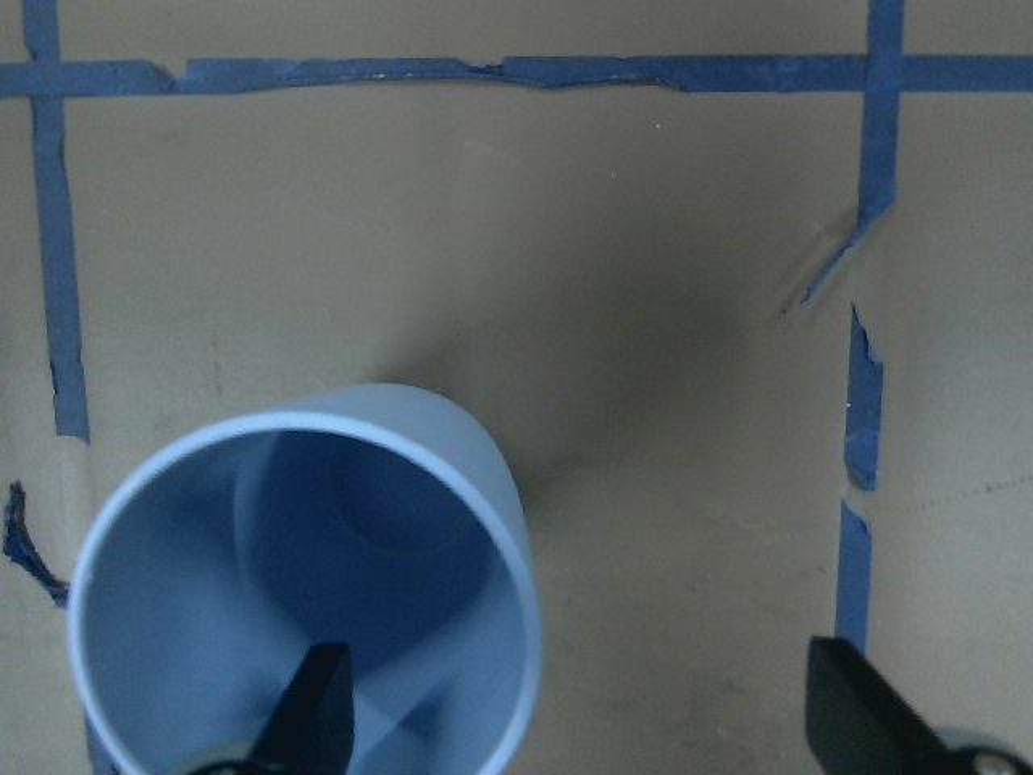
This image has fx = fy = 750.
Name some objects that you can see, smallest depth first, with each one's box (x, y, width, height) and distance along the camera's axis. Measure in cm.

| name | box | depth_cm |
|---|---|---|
| blue tape | [801, 0, 103, 305] | 20.6 |
| blue tape | [0, 55, 1033, 43] | 20.6 |
| blue tape | [23, 0, 66, 441] | 20.8 |
| blue tape | [844, 308, 39, 183] | 21.8 |
| light blue plastic cup | [69, 384, 472, 391] | 22.5 |
| blue tape | [834, 502, 39, 152] | 22.5 |
| blue tape | [2, 481, 67, 128] | 23.0 |

